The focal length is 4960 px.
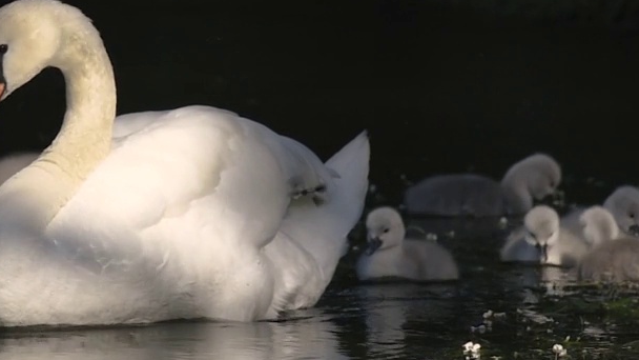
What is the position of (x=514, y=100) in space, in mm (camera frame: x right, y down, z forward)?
(1016, -413, 25835)

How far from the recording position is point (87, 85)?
1561cm

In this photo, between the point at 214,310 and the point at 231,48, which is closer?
the point at 214,310

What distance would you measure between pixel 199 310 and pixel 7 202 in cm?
79

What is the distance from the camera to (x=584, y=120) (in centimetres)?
2450

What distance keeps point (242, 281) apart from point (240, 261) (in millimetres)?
68

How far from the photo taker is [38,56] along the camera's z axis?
50.5ft

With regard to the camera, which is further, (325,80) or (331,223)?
(325,80)

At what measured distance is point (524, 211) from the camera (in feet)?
64.3

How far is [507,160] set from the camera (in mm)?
22135

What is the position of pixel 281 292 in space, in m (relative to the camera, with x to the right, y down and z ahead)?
(-0.12, 0.35, 15.58)

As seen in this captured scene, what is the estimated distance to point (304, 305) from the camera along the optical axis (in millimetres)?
15899

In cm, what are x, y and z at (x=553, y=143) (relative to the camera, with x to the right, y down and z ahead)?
(109, -17, 2315)

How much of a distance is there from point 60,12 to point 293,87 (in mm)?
11286

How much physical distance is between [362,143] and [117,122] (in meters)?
1.05

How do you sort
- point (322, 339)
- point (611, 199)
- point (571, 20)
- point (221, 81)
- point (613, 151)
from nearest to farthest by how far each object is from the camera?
point (322, 339) → point (611, 199) → point (613, 151) → point (221, 81) → point (571, 20)

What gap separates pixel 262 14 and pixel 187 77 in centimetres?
672

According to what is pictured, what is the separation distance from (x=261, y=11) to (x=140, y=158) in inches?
761

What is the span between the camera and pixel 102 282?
1463cm

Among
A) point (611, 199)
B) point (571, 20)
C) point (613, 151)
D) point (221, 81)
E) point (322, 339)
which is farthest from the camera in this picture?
point (571, 20)

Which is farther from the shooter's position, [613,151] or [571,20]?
[571,20]

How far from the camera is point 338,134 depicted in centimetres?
2363

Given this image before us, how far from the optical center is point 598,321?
50.4ft
